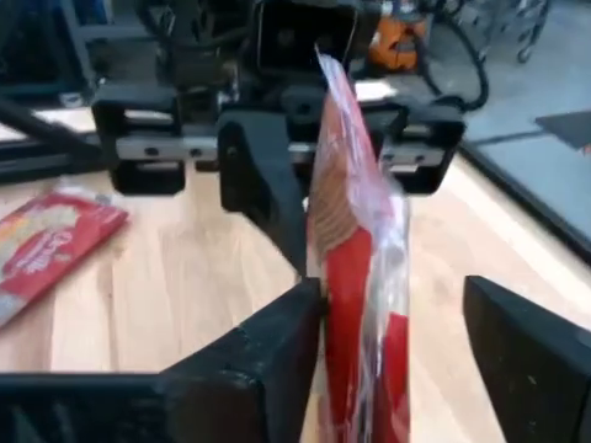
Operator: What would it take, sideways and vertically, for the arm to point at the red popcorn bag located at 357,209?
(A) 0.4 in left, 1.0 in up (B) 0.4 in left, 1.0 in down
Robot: (A) 0.4 in left, 1.0 in up
